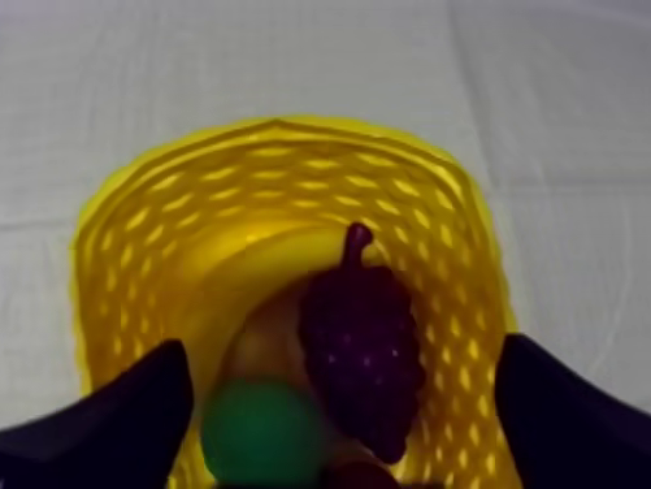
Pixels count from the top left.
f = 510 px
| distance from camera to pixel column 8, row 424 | 25.5 cm |
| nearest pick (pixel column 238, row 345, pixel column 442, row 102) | Pixel column 238, row 345 |
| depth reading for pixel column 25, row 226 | 28.8 cm |
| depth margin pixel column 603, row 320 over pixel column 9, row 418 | 6.0 cm |
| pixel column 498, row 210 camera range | 32.8 cm |
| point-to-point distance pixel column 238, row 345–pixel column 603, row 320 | 24.8 cm |
